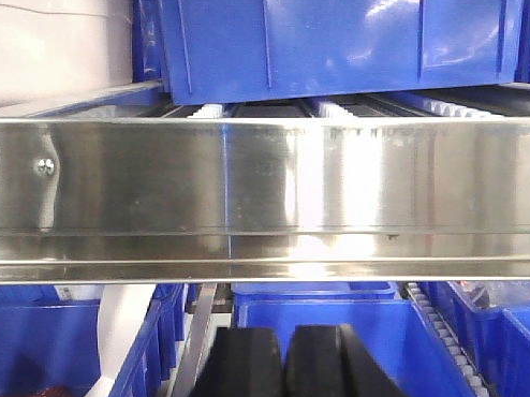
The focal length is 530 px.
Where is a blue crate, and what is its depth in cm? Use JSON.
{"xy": [246, 38], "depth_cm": 62.1}
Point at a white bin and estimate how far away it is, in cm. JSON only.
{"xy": [18, 40], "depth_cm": 52.9}
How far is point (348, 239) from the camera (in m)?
0.313
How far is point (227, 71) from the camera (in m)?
0.637
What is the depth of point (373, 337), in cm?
93.6
